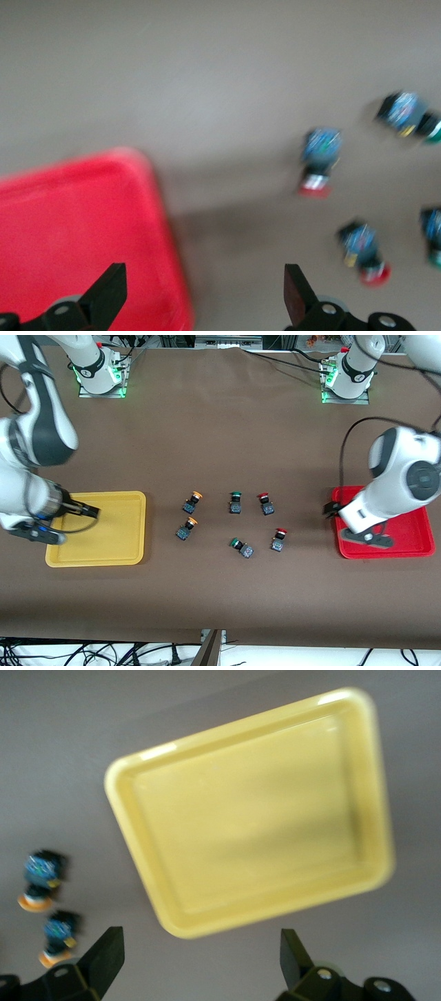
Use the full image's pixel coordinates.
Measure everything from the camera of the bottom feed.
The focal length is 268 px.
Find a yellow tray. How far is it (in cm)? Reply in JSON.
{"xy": [255, 814], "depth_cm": 37.3}
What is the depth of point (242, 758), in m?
0.35
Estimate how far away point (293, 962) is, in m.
0.12
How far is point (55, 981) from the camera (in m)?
0.10
